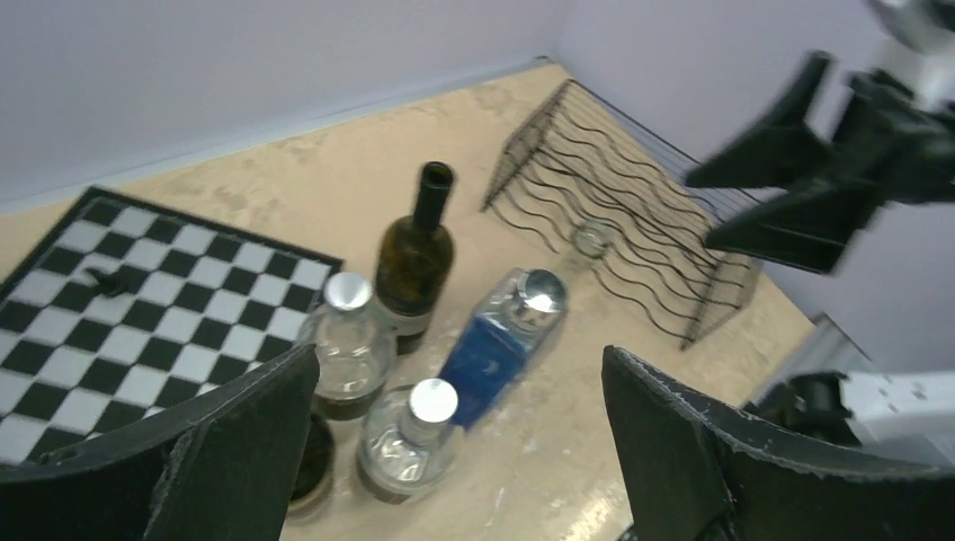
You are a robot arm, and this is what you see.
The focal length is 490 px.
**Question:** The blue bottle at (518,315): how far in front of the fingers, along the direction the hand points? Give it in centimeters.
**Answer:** 11.9 cm

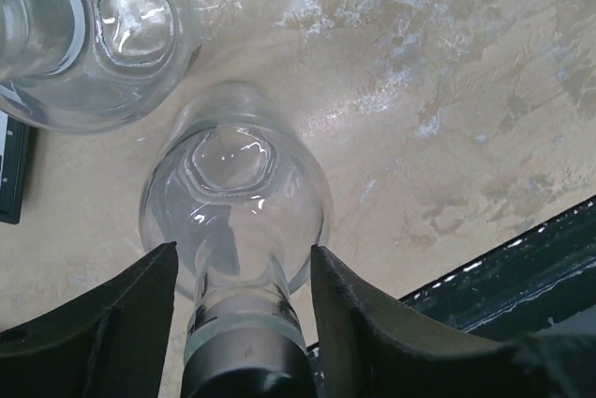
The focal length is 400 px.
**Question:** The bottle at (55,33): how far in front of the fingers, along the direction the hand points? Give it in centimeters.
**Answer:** 2.6 cm

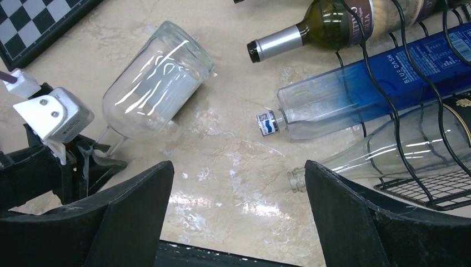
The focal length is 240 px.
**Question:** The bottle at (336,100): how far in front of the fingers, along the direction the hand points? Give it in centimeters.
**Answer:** 14.2 cm

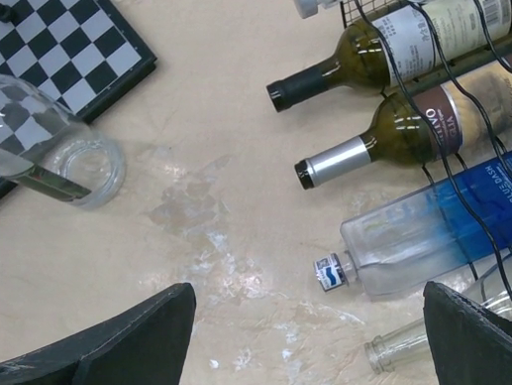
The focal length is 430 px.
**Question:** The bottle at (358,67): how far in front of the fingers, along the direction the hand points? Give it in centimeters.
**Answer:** 32.6 cm

